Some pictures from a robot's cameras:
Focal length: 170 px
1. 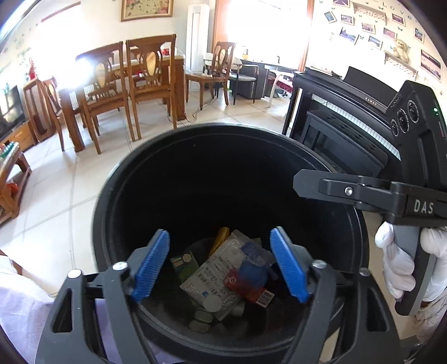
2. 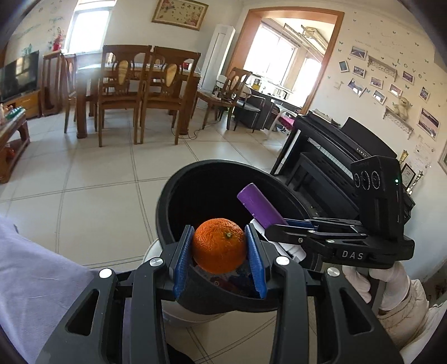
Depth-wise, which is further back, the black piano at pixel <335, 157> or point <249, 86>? point <249, 86>
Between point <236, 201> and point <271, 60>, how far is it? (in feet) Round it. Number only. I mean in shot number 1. 14
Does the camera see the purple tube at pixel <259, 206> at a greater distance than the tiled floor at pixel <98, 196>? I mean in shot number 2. No
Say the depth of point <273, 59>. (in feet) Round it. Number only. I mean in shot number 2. 11
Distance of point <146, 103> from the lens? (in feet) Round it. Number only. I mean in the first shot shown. 8
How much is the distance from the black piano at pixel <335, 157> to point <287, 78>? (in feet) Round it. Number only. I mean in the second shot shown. 12
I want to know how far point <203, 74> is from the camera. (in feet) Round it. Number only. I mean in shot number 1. 7
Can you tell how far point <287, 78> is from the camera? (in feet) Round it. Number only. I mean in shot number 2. 12
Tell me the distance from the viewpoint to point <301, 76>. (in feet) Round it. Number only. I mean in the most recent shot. 11
